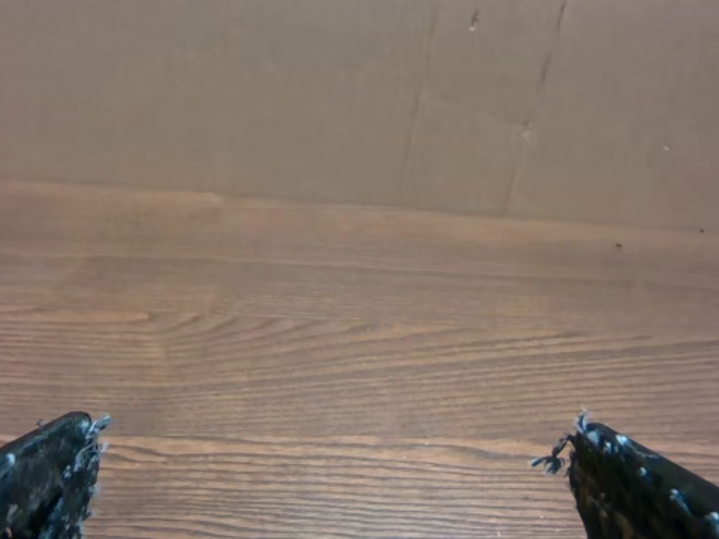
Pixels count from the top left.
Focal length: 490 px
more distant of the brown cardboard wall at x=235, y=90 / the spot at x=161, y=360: the brown cardboard wall at x=235, y=90
